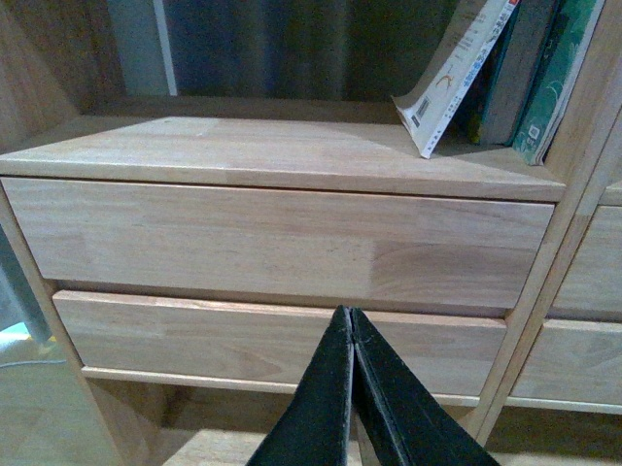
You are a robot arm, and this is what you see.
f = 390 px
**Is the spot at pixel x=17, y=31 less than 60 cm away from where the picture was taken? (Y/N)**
Y

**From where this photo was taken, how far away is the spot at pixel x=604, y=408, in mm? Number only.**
521

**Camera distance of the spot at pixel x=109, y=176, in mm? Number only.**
390

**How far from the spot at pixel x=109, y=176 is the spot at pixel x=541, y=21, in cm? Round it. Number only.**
45

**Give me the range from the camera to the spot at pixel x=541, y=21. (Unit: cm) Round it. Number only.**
37

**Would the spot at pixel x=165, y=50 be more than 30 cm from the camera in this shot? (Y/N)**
Y

